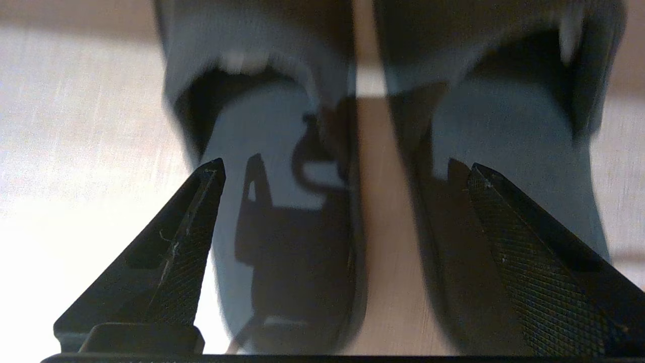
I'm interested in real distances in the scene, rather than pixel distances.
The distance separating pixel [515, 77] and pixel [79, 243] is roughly 0.255 meters.
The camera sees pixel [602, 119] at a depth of 0.167 meters.
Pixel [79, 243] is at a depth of 0.181 meters.
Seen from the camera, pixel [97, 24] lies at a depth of 0.187 meters.
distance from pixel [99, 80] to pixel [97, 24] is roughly 0.033 meters
